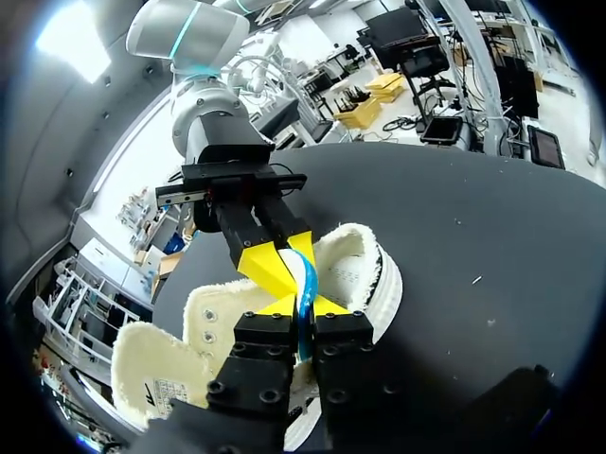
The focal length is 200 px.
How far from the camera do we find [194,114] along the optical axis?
0.164m

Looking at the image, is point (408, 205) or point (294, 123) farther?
point (294, 123)

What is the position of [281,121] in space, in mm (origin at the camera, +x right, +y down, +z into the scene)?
(-154, -674, 1208)

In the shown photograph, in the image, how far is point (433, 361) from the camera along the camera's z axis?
87 mm

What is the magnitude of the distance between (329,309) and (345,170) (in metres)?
0.227

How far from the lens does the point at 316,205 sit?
0.894 ft

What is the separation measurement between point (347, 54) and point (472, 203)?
6.342 metres

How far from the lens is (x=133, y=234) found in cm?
340.4

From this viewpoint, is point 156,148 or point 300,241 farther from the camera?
point 156,148

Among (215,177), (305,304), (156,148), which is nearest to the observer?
(305,304)

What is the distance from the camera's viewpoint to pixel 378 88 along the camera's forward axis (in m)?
1.982

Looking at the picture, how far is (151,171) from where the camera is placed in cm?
362.7

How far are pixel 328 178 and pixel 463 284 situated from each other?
0.236 m

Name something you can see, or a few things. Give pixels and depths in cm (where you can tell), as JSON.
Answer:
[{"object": "shoe", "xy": [361, 270]}, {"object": "insole", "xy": [306, 284], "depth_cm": 10.6}]

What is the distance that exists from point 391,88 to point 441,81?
723mm

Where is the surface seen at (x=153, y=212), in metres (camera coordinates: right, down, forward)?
(-3.703, -0.254, 3.895)

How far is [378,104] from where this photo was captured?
1.948 metres

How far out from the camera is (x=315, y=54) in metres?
4.085
